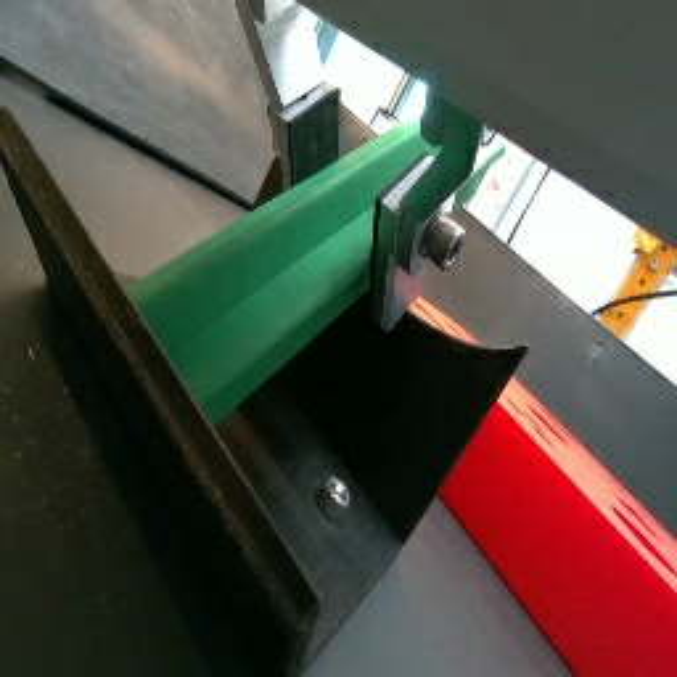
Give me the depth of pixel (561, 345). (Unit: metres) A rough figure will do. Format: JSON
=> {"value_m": 0.51}
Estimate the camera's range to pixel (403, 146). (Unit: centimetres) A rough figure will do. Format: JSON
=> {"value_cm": 14}
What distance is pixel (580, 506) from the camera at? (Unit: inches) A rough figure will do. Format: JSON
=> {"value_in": 7}
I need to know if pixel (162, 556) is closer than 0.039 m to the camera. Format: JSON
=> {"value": false}
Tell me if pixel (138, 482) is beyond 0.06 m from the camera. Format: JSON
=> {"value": true}
